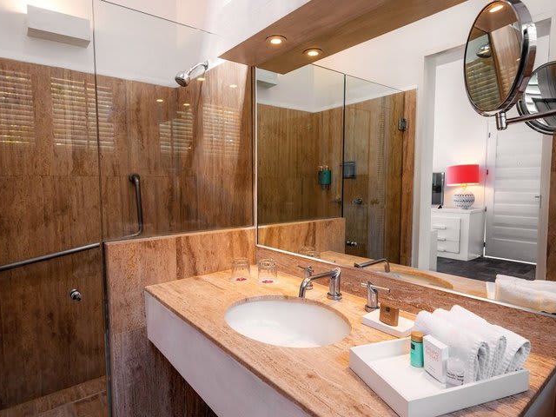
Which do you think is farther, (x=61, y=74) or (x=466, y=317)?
(x=61, y=74)

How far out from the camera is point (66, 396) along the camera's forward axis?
195cm

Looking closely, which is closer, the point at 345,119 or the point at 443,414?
the point at 443,414

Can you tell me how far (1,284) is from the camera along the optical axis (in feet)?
5.81

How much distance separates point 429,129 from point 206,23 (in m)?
1.32

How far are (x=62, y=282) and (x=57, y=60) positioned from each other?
1258 mm

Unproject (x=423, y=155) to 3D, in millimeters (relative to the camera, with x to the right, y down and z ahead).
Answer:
(491, -177, 1134)

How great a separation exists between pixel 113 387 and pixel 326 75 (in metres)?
1.65

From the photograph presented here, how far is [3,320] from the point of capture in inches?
70.0

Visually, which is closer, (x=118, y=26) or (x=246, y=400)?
(x=246, y=400)

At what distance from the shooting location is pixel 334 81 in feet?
4.74

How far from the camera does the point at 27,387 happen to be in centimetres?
187

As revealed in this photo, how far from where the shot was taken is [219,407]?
0.97 meters

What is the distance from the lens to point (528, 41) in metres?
0.76

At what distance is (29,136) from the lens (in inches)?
69.5

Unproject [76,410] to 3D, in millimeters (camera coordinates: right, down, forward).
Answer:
(-1125, 1130, 1849)

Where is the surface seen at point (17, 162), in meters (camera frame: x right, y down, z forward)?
(-1.38, -0.24, 1.75)

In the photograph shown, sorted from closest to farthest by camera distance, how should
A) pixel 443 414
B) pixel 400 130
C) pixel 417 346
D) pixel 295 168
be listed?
pixel 443 414, pixel 417 346, pixel 400 130, pixel 295 168

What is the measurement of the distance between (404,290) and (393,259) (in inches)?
5.0

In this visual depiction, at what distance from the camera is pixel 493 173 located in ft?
3.16

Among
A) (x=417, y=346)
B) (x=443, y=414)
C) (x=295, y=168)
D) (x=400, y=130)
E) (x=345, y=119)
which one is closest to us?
(x=443, y=414)

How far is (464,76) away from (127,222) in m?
1.40

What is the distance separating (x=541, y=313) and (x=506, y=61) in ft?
2.04
